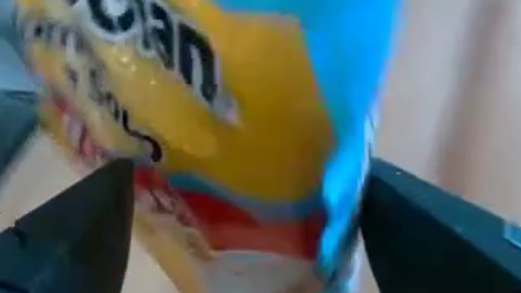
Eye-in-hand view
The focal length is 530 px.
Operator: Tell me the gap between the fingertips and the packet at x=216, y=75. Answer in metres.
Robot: 0.036
